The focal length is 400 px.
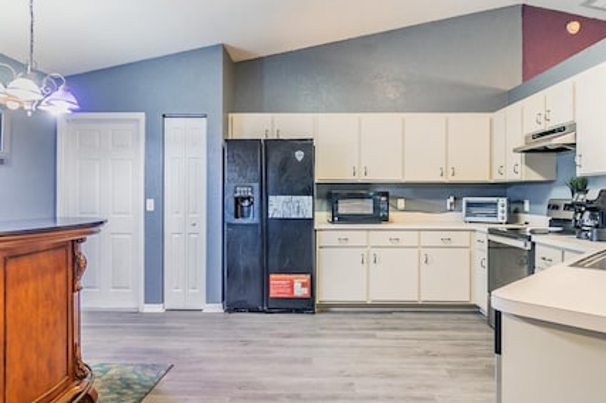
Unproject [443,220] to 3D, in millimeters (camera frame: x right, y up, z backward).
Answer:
(1670, -229, -4669)

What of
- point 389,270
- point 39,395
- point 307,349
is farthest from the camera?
point 389,270

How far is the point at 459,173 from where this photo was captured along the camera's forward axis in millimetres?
4430

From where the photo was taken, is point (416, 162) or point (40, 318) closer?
point (40, 318)

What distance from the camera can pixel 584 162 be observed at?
2.96 meters

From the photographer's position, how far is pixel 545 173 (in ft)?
12.6

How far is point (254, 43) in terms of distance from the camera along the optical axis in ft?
14.5

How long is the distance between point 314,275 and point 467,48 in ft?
10.6

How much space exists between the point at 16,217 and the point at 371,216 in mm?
3530

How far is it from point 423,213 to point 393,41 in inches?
82.2

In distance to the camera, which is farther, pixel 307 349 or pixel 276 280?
pixel 276 280

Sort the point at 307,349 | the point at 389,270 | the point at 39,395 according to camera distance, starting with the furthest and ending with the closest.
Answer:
the point at 389,270 > the point at 307,349 > the point at 39,395

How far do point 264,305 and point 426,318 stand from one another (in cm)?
167

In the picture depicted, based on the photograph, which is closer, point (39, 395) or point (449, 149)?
point (39, 395)

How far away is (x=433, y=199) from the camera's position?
4.70 m

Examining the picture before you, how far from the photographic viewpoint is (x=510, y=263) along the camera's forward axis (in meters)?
3.38

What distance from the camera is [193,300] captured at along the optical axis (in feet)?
14.3

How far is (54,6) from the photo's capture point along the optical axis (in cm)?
307

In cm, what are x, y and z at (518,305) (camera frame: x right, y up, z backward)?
(63, -30, -114)

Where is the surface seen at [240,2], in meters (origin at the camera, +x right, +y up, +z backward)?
(-0.53, 1.72, -3.48)

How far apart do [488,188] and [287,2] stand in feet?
9.94

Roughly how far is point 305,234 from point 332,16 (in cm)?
227

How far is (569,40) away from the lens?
4484mm
